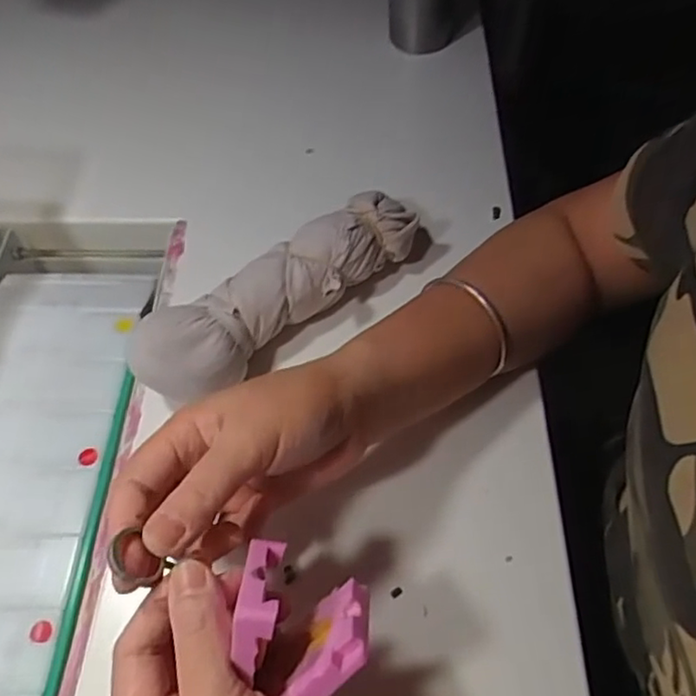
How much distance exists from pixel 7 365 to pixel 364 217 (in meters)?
0.25

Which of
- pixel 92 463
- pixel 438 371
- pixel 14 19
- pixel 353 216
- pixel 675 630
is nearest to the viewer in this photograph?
pixel 675 630

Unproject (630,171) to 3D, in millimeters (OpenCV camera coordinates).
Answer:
(159, -99, 357)

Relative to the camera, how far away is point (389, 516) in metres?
0.36

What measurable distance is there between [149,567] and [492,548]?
187 millimetres

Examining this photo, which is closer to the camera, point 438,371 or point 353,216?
point 438,371

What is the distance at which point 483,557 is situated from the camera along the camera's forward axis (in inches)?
13.64

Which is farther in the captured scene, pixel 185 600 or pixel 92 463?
pixel 92 463

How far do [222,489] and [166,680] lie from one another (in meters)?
0.08

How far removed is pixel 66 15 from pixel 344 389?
0.62m

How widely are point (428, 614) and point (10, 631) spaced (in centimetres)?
21.3

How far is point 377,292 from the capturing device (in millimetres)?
448

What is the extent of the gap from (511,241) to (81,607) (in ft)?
1.05

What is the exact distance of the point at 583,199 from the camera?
39.6cm

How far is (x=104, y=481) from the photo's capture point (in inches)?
14.52

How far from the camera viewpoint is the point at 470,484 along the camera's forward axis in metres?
0.37

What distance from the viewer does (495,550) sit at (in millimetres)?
348

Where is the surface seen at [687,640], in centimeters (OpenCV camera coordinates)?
(13.7, 11.8, 25.7)

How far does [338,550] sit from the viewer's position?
1.153 feet

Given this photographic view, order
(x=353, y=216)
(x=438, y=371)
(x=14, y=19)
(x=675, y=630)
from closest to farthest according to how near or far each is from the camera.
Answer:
(x=675, y=630) → (x=438, y=371) → (x=353, y=216) → (x=14, y=19)

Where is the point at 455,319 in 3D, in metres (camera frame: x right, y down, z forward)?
(0.058, -0.016, 0.345)

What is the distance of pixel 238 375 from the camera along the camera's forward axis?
377mm

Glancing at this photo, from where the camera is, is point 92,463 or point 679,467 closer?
point 679,467
